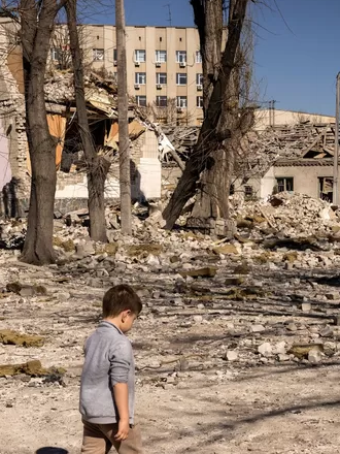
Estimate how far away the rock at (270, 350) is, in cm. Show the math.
Edges: (256, 350), (286, 348)
Physical size ≈ 27.6 cm
Size in pixels = √((286 − 256)² + (350 − 348)²) = 30 px
Focal length ≈ 800 px
Depth = focal length × physical size / size in pixels = 800 × 27.6 / 30 = 736.0 cm
